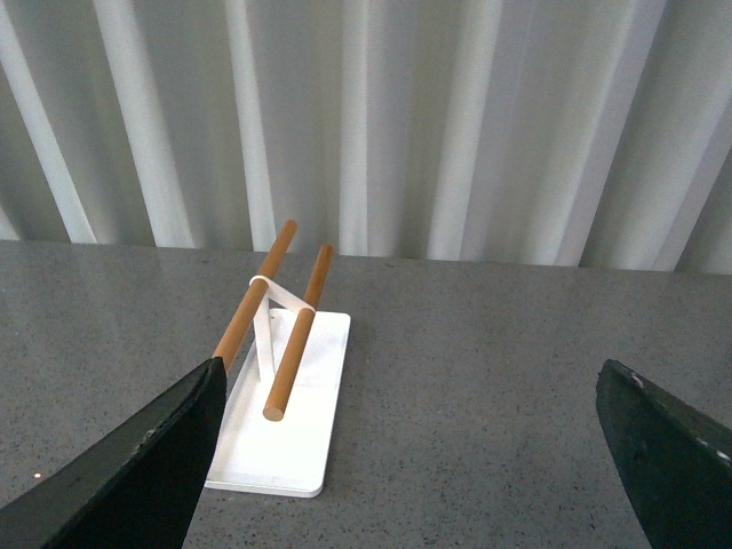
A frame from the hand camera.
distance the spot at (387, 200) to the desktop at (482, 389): 31.4 centimeters
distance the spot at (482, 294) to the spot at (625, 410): 56.5 centimeters
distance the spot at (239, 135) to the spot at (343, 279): 25.1 centimeters
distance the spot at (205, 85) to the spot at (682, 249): 74.8 centimeters
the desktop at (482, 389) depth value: 48.0 centimeters
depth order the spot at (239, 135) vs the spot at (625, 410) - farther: the spot at (239, 135)
